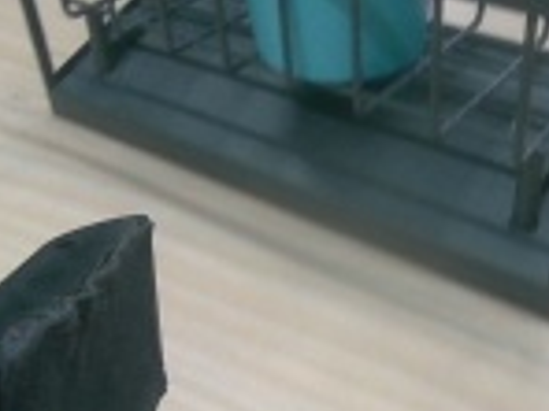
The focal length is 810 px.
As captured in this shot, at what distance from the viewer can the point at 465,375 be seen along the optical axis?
0.739 ft

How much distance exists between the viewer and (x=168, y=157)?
321 millimetres

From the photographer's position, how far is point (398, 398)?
0.728 ft

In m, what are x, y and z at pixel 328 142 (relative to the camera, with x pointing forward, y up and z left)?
(0.290, 0.023, -0.020)

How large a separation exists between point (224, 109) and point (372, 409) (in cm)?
14.1

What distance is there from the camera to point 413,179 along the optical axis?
0.269 m

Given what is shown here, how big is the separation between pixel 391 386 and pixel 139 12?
0.219 meters

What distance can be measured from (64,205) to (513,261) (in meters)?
0.165

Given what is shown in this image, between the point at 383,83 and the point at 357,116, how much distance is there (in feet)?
0.053

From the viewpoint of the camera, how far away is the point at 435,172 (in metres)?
0.269

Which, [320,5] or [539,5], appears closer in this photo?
[539,5]

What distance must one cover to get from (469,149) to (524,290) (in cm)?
5.5

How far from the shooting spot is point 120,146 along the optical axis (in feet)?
1.104

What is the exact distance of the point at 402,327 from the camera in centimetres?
24.2

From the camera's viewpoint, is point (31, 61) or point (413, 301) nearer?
point (413, 301)

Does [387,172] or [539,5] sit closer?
[539,5]

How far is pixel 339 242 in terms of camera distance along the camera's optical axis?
0.903ft

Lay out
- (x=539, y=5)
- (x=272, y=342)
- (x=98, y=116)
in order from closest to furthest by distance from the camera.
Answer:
(x=539, y=5), (x=272, y=342), (x=98, y=116)

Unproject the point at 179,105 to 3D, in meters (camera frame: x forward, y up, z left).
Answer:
(0.323, 0.039, 0.035)

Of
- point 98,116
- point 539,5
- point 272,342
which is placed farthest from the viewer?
point 98,116

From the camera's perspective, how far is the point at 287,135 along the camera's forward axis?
298mm

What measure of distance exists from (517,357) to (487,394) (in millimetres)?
17

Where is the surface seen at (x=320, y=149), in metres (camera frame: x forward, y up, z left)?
(0.288, 0.020, -0.018)
